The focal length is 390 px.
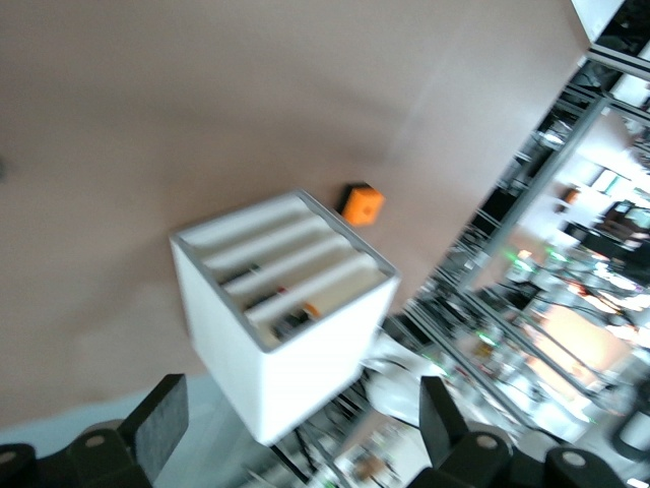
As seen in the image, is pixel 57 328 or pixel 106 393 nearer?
pixel 57 328

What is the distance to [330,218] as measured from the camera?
2.534ft

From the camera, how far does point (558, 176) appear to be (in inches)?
82.23

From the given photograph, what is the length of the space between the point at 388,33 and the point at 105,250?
0.62m

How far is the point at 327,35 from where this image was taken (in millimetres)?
637

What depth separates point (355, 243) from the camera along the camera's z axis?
2.423ft

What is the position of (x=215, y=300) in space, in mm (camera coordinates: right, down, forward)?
(-174, 81, 608)

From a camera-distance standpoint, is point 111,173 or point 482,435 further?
point 111,173

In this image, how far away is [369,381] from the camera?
39.97 inches

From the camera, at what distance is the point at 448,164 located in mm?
1182

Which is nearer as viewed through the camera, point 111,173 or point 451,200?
point 111,173

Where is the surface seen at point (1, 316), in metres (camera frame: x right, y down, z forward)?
(-0.485, 0.102, 0.579)

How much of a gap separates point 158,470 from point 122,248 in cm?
59.0

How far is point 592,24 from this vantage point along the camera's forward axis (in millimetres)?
1212

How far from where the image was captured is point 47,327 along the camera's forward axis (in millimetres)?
642

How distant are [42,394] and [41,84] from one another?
57.6 cm
